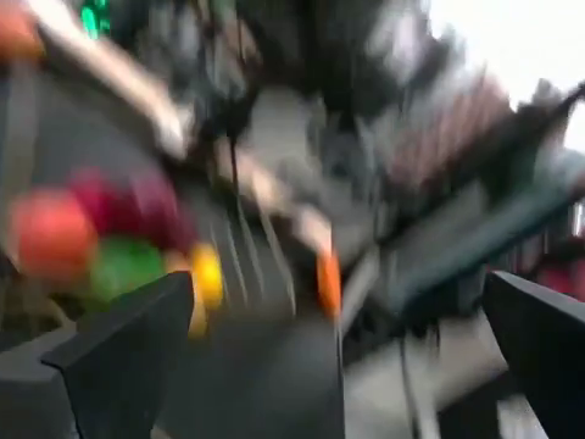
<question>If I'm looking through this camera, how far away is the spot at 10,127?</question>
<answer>504mm</answer>
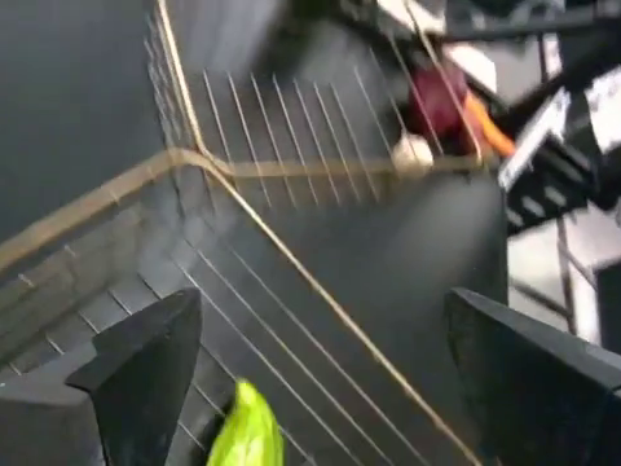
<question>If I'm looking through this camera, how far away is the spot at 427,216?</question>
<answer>529mm</answer>
